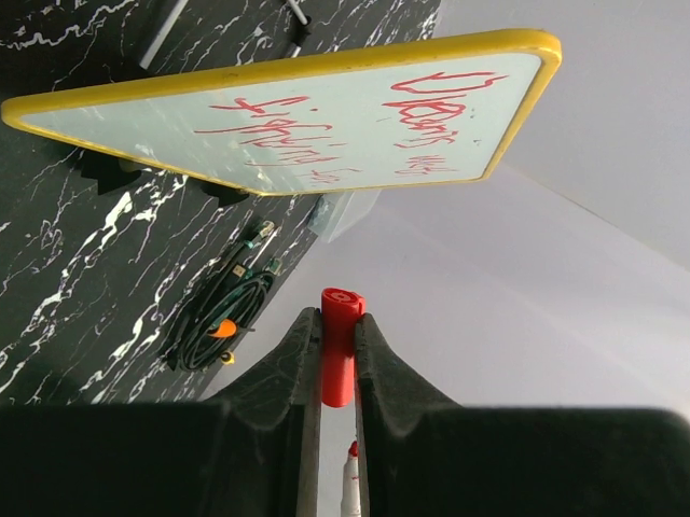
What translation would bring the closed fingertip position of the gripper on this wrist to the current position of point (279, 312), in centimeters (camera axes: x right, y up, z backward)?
(-11.9, -8.2, -71.9)

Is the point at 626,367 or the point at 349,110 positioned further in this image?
the point at 626,367

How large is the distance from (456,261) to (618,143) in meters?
0.328

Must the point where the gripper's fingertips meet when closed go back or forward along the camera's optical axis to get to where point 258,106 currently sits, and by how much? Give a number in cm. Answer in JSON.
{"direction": "forward", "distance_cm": 3.3}

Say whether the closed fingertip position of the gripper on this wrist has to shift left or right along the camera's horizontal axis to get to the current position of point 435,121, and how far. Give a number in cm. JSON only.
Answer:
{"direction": "right", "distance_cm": 4.4}

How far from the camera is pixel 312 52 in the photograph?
42.7 cm

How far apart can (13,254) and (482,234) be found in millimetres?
791

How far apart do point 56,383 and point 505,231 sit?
0.779 metres

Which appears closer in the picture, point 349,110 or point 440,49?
point 440,49

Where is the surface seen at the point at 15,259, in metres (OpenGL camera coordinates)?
(-0.186, 0.000, -0.260)

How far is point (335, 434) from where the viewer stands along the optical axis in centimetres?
80.6

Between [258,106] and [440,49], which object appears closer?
[440,49]

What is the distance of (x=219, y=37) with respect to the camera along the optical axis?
0.304 metres

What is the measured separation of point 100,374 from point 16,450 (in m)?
0.459

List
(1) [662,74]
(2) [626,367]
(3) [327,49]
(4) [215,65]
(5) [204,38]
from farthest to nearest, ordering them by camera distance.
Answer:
(2) [626,367] → (1) [662,74] → (3) [327,49] → (4) [215,65] → (5) [204,38]

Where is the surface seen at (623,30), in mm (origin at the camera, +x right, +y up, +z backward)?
(343, 280, -569)

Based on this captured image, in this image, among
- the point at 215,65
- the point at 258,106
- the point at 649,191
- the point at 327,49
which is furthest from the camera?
the point at 649,191

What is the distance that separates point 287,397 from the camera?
0.254ft

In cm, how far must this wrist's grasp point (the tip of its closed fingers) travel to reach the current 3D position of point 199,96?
9.3

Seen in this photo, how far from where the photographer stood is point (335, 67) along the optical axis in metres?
0.149

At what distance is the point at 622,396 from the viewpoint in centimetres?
82.0

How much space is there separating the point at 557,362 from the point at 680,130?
424 millimetres

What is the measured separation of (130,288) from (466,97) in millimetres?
317

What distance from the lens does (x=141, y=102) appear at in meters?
0.170

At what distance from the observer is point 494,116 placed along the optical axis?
0.694ft

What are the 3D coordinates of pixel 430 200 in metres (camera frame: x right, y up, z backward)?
(0.169, 0.114, -0.924)

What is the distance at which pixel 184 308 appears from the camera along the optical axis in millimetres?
517
